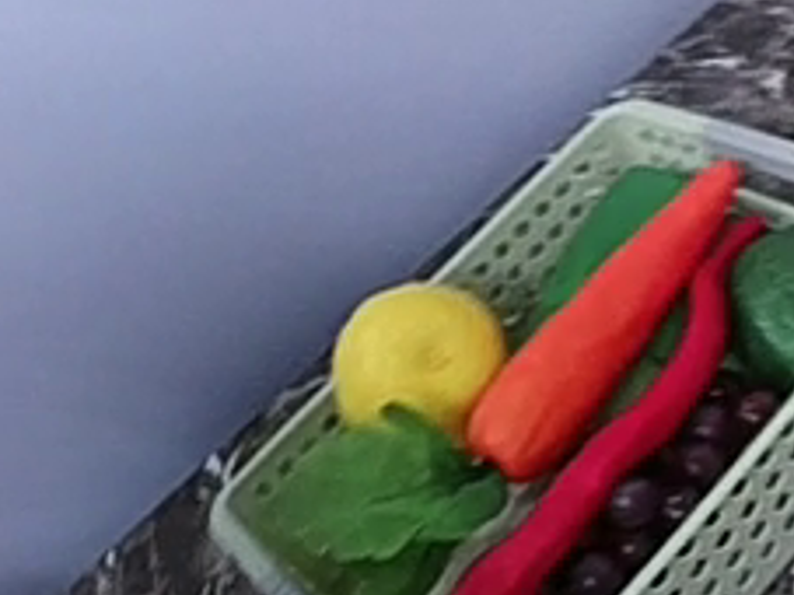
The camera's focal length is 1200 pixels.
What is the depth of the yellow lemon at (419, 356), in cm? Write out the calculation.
True size ~ 6.9 cm
Edges: (338, 344), (497, 369)
Apparent size = sqrt((497 - 338)**2 + (369 - 344)**2) = 161 px
Depth = focal length * true size / apparent size = 1200 * 6.9 / 161 = 51.4 cm
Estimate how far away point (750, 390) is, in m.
0.49
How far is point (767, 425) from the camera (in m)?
0.45
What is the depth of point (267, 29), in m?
0.68
